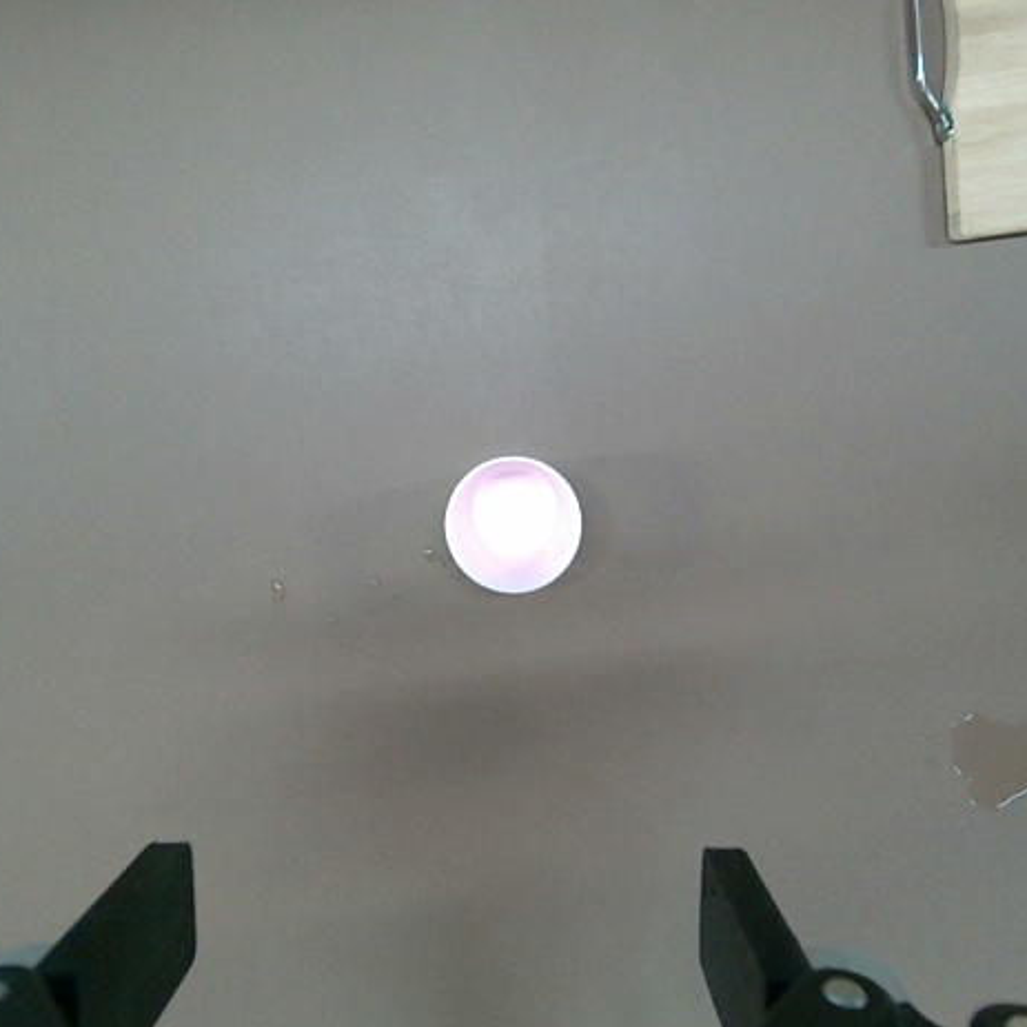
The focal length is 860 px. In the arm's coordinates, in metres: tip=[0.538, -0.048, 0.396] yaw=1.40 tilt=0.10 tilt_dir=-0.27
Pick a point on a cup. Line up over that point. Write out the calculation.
Cup: at (513, 524)
Spot straight below the gripper: (496, 524)
Gap right in the picture ≈ 0.010 m
Gap up in the picture ≈ 0.000 m
Picture right, in the arm's axes = (cos(yaw), sin(yaw)) = (cos(1.40), sin(1.40)) = (0.170, 0.985)
Picture up, in the arm's axes = (-sin(yaw), cos(yaw)) = (-0.985, 0.170)
Move = gap right × picture right + gap up × picture up = 0.010 × (0.170, 0.985) + 0.000 × (-0.985, 0.170) = (0.002, 0.010) m
Goal = tip + move = (0.538, -0.048) + (0.002, 0.010) = (0.540, -0.038) m
Distance to move = √(0.002² + 0.010²) = 0.010 m
Already lined up (within 0.02 m)? 0.010 < 0.02, so yes
